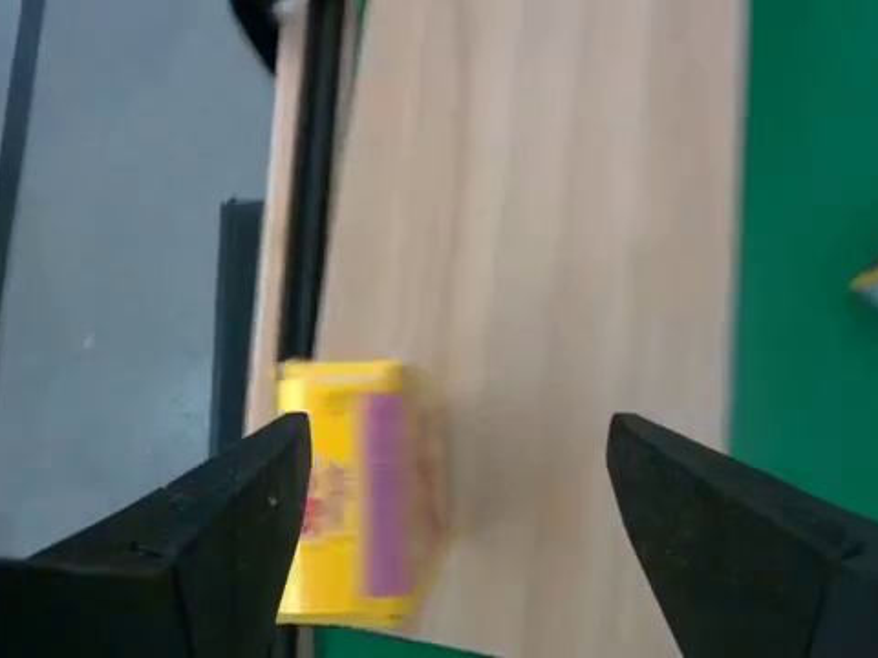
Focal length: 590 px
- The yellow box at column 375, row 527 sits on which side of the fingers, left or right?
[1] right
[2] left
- 2
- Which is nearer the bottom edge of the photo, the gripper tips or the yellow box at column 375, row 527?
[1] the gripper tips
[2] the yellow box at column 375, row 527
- 2
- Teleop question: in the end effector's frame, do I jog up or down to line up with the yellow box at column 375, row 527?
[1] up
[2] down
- 2
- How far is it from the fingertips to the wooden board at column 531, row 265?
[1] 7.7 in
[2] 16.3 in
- 1
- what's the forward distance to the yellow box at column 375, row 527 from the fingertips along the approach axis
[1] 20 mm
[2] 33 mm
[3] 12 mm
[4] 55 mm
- 2
